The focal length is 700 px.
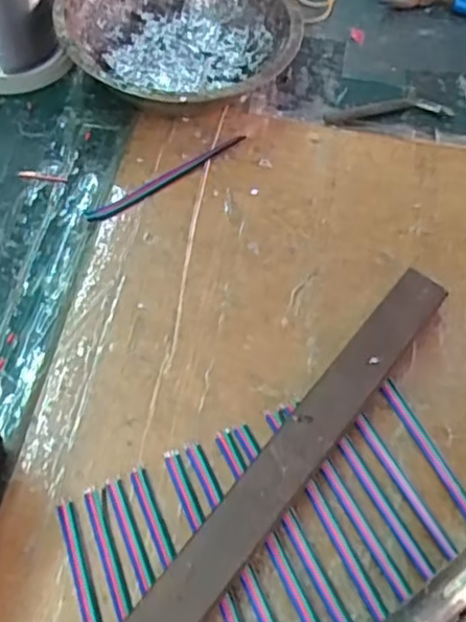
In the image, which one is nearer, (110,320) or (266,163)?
(110,320)

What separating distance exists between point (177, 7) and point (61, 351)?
0.750 feet

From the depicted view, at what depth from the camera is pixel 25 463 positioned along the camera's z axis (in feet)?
0.904

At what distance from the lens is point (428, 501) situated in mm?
281

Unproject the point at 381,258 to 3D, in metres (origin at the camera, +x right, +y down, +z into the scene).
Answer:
(0.070, -0.025, 0.336)

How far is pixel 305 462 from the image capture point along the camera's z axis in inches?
10.49

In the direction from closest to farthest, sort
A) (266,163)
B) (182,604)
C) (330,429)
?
(182,604), (330,429), (266,163)

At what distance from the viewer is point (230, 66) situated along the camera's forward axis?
0.393 m

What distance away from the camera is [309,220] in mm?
343

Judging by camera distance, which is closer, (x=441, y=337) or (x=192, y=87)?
(x=441, y=337)

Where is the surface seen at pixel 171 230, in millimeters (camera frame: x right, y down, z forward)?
(-30, -39, 334)

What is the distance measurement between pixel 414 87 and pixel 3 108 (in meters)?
0.233

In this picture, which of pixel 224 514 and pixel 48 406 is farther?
pixel 48 406

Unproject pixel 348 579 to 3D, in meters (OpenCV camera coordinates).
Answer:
(0.041, 0.096, 0.263)

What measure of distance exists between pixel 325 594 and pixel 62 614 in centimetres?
9.3

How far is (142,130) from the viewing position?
0.365 meters

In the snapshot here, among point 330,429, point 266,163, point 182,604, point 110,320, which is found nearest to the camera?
point 182,604

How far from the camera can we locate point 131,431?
284mm

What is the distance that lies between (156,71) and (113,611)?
26.6 centimetres

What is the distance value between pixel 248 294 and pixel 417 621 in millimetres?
157

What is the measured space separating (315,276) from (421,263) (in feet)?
0.174

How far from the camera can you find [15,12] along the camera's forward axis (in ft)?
1.187

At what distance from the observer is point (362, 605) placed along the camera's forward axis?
0.259 meters
